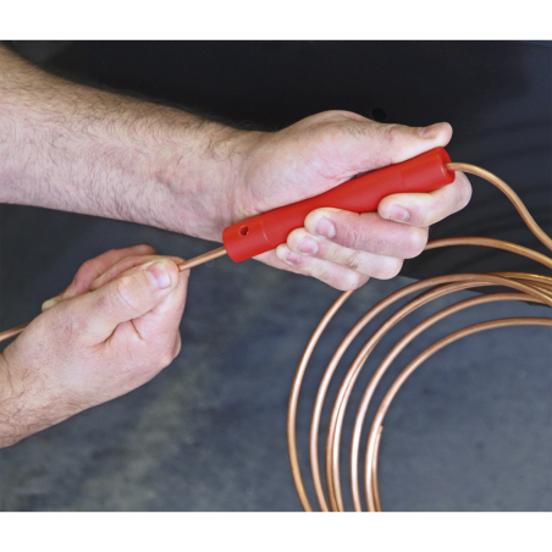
- Depth of the red tool at (338, 199) from the viewer in centimeters? No need to be exact.
- roughly 45cm
- Estimate how far from the lens the surface at (48, 343) is. I need it in centimeters. No need to be exact.
- roughly 52cm
- Roughly how far is the red tool at (338, 199) from the surface at (48, 343) in the actual scene in centimeters? No need to be exact.
- roughly 21cm
